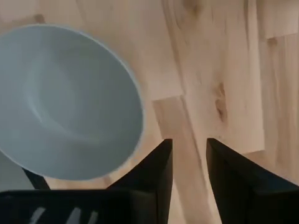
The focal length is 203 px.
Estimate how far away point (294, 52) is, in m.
0.224
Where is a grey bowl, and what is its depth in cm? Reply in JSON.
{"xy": [57, 102], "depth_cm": 24.3}
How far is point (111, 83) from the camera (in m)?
0.235
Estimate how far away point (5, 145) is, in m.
0.204
